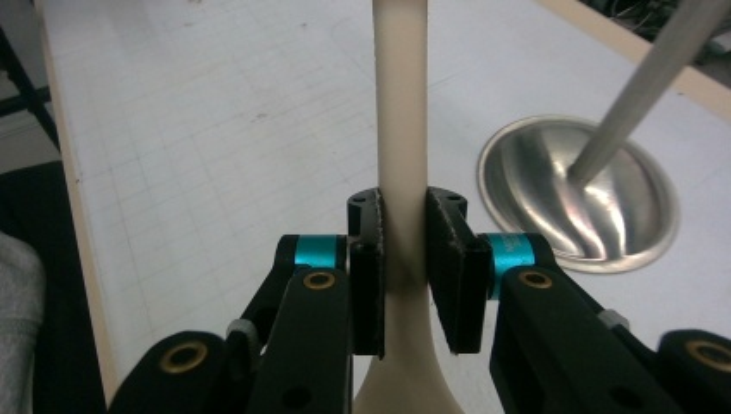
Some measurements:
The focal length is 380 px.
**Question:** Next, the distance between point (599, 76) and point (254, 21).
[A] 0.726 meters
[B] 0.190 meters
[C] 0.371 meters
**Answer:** C

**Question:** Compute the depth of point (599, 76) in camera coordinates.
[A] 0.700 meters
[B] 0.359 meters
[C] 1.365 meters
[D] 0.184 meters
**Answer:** B

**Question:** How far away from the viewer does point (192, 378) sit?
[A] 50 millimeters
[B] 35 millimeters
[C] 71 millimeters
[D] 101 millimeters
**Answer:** A

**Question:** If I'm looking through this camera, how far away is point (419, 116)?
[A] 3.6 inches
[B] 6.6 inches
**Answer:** A

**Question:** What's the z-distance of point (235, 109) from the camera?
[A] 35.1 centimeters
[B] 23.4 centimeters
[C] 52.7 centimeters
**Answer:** A

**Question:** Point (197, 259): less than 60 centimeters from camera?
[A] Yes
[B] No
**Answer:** A

